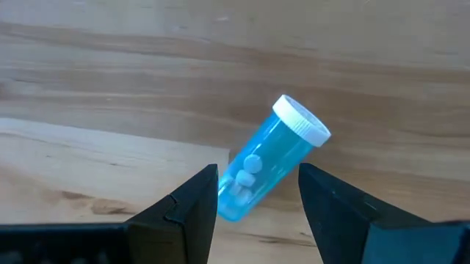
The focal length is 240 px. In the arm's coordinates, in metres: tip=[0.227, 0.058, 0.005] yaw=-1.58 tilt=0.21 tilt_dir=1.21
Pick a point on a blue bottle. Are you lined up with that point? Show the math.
Blue bottle: pixel (292, 132)
Spot straight below the gripper: (263, 171)
Error right in the image ≈ 0.012 m
Error up in the image ≈ 0.020 m
Image right, in the arm's axes = (cos(yaw), sin(yaw)) = (cos(-1.58), sin(-1.58)) = (-0.009, -1.000)
Image up, in the arm's axes = (-sin(yaw), cos(yaw)) = (1.000, -0.009)
Move = error right × image right + error up × image up = 0.012 × (-0.009, -1.000) + 0.020 × (1.000, -0.009) = (0.020, -0.012) m
New position = tip + move = (0.227, 0.058) + (0.020, -0.012) = (0.247, 0.046) m
Distance to move = √(0.020² + (-0.012)²) = 0.023 m
Lined up (within 0.02 m)? 0.023 ≥ 0.02, so no
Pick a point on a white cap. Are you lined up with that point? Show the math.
White cap: pixel (299, 119)
Spot straight below the gripper: (263, 171)
Error right in the image ≈ 0.015 m
Error up in the image ≈ 0.026 m
Image right, in the arm's axes = (cos(yaw), sin(yaw)) = (cos(-1.58), sin(-1.58)) = (-0.009, -1.000)
Image up, in the arm's axes = (-sin(yaw), cos(yaw)) = (1.000, -0.009)
Move = error right × image right + error up × image up = 0.015 × (-0.009, -1.000) + 0.026 × (1.000, -0.009) = (0.026, -0.015) m
New position = tip + move = (0.227, 0.058) + (0.026, -0.015) = (0.253, 0.043) m
Distance to move = √(0.026² + (-0.015)²) = 0.030 m
Lined up (within 0.02 m)? 0.030 ≥ 0.02, so no
